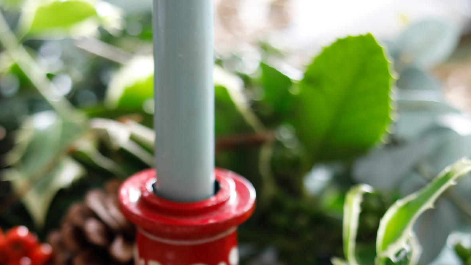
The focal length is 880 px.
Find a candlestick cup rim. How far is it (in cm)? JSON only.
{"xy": [184, 213], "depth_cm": 31.4}
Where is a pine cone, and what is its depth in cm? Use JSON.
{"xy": [98, 262], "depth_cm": 36.4}
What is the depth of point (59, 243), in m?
0.374
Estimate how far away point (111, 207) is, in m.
0.369
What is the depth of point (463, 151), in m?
0.398
